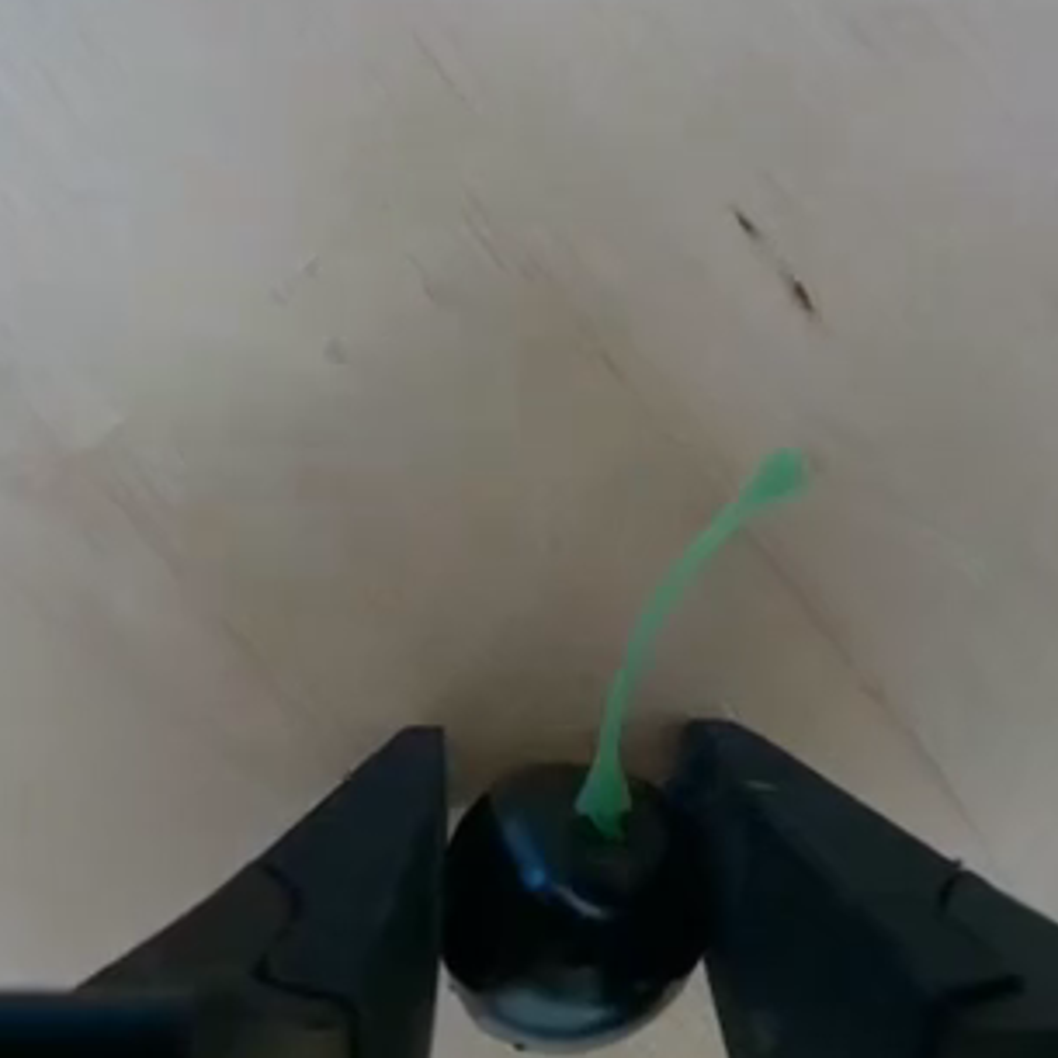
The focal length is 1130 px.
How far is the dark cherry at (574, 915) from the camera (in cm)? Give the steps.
Physical size ≈ 2.3 cm
Edges: (574, 768), (574, 1045)
Apparent size = 1045 - 768 = 277 px
Depth = focal length × physical size / apparent size = 1130 × 2.3 / 277 = 9.4 cm
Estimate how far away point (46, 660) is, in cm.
11.6
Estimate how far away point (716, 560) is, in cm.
10.8
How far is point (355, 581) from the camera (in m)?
0.111
